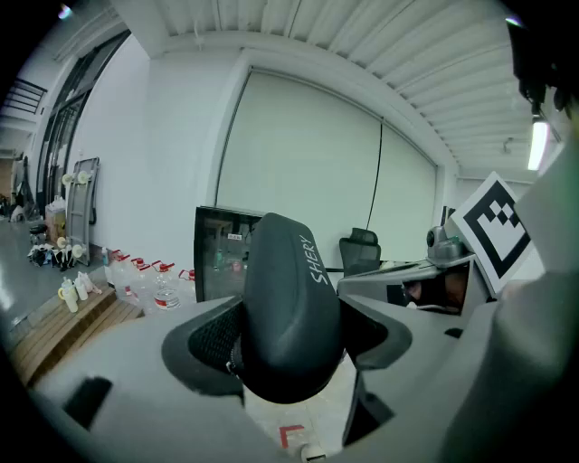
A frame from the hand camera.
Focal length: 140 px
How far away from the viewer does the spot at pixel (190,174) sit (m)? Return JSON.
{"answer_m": 0.905}

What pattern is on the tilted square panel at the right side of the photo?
It has a black and white pattern of small squares inside a thick black border.

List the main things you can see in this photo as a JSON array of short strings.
["dark object with white lettering", "clear plastic bottles with red tops", "black office chair", "large pale blinds", "black and white marker panel", "folded cart leaning on the wall", "wooden step", "ceiling light"]

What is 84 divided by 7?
It is 12.

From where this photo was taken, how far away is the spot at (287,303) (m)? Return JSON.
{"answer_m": 0.079}

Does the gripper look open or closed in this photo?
I can't tell for sure, because the dark object in the middle blocks the view of any gripper tips.

